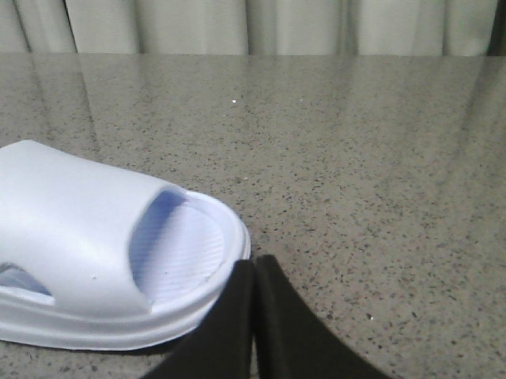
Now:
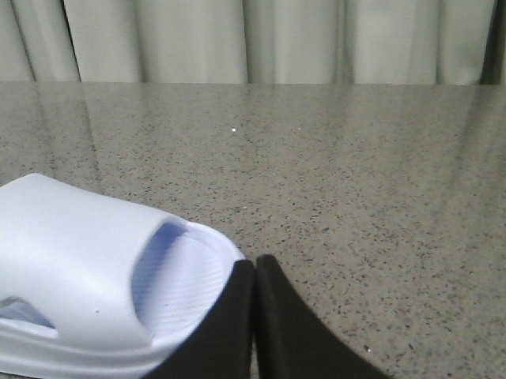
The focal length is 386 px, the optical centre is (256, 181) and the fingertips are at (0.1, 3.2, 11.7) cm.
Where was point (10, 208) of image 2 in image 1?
[3, 173]
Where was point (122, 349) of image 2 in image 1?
[121, 316]
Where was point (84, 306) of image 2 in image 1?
[81, 273]
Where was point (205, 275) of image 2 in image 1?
[205, 244]
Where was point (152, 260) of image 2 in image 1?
[151, 229]
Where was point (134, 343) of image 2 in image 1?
[132, 309]
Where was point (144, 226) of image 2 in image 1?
[141, 195]
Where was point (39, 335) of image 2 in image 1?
[36, 303]
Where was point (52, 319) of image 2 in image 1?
[49, 286]
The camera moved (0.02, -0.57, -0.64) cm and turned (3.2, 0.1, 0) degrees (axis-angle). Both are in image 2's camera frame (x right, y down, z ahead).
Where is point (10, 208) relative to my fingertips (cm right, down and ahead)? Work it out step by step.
Same point in image 1: (3, 173)
Lens distortion: small, but the point shifts too little to triangulate reliably
Depth ≈ 17.7 cm
Right of the camera ≈ -11.1 cm
Down from the camera ≈ 1.2 cm
Offset = (right, down, depth) - fingertips = (-11.1, 1.2, 17.7) - (0.1, 3.2, 11.7) = (-11.2, -2.0, 6.0) cm
Is that point where the fingertips would close? no
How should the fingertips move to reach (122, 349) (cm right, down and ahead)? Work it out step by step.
Same point in image 1: (121, 316)
Lens distortion: small
Corrected for the turn = (121, 316) rotated by (-3.2, -0.1, 0) degrees = (117, 341)
Parallax in y = 341 - 349 = -8 px, too small to triangulate
Depth ≈ 15.4 cm
Right of the camera = (x - centre x) · depth / focal length = (122 - 256) · 15.4 / 386 = -5.3 cm
Down from the camera = (y - centre y) · depth / focal length = (349 - 181) · 15.4 / 386 = 6.7 cm
Offset = (right, down, depth) - fingertips = (-5.3, 6.7, 15.4) - (0.1, 3.2, 11.7) = (-5.4, 3.5, 3.7) cm
Is that point where the fingertips would close? no
